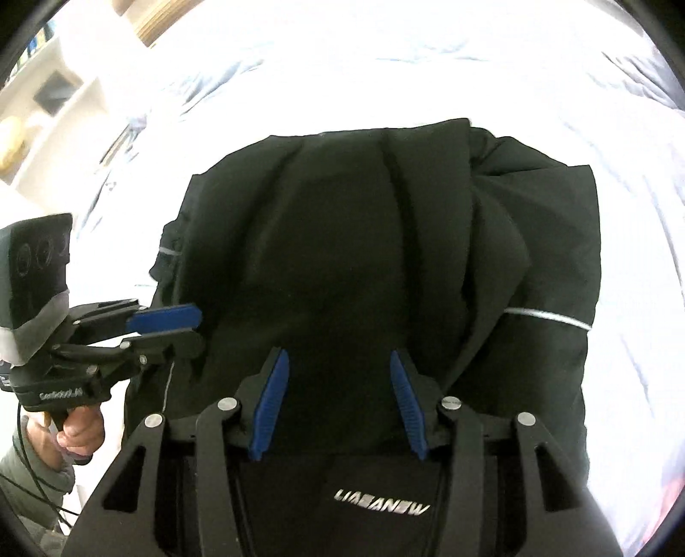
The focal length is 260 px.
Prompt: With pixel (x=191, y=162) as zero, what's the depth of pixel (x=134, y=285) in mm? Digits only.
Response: -60

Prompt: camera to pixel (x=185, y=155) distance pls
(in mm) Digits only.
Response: 389

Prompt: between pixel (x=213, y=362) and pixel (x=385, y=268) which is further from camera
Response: pixel (x=213, y=362)

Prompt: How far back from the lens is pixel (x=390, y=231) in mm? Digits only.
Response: 162

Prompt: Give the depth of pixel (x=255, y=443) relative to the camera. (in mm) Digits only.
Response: 63

